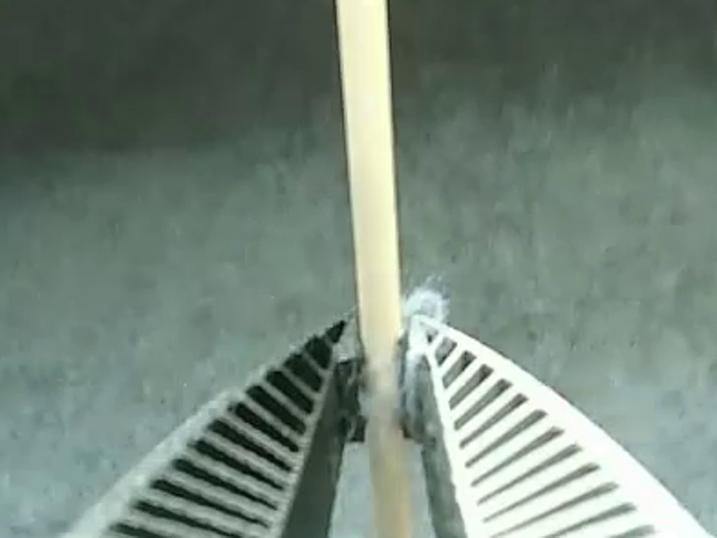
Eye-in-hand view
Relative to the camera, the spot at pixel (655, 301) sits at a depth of 299 millimetres.
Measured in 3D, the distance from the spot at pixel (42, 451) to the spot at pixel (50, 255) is 83 millimetres.
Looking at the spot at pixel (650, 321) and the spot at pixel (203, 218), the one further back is the spot at pixel (203, 218).
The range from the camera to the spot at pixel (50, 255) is 375 millimetres.
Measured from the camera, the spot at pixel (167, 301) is 354 millimetres away.
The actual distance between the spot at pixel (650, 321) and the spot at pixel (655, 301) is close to 8 millimetres.
